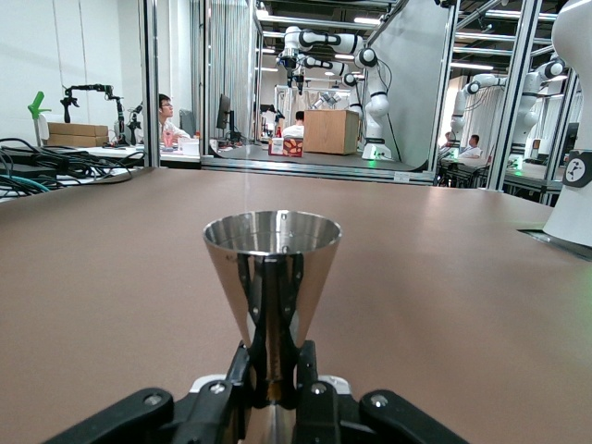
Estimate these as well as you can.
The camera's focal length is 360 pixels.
Operator: Say how much deeper the surface at 492,216 sits than the surface at 428,255. [inches]
Robot: The extra depth of the surface at 492,216 over the surface at 428,255 is 11.6 inches.
Operator: depth of the surface at 91,314
[inches]
Robot: The depth at the surface at 91,314 is 11.0 inches.
Operator: which one is more distant the surface at 170,281 or the surface at 322,195
Robot: Ranking the surface at 170,281 and the surface at 322,195 by depth, the farther comes out as the surface at 322,195.
Operator: Quick one: depth of the surface at 386,410 (inches)?
Robot: Measured from the camera, the surface at 386,410 is 4.1 inches away.
Operator: Is the surface at 14,192 less than 50 inches away from where the picture was taken? (Y/N)
Robot: Y
